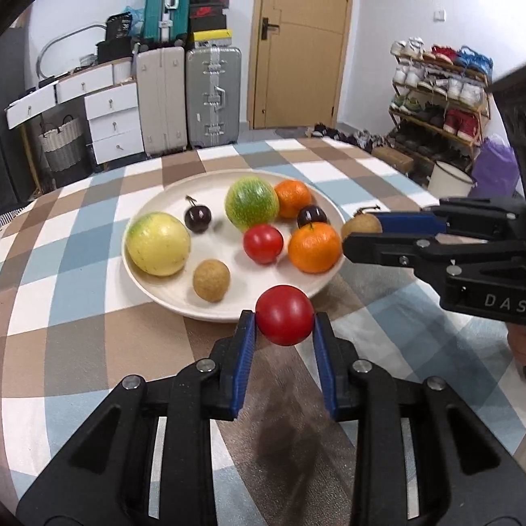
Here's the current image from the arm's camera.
**Question:** The red tomato and the cream plate: which is further from the camera?
**Answer:** cream plate

**Question:** Give your best guess for how wide the red tomato is. I need it in m. Number only.
**Answer:** 0.028

